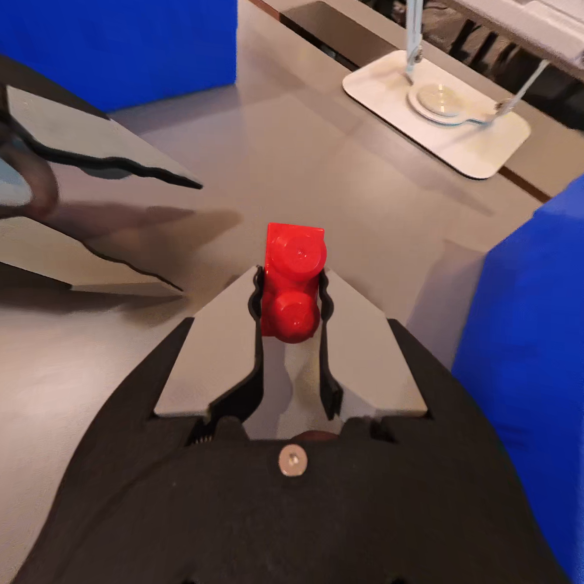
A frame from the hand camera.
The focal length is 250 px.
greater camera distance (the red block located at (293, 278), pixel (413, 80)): Pixel (413, 80).
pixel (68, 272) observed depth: 5.2 in.
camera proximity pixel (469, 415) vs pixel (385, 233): Pixel (469, 415).
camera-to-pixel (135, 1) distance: 7.9 in.
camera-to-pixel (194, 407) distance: 2.5 in.
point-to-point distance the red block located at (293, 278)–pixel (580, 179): 8.3 in.
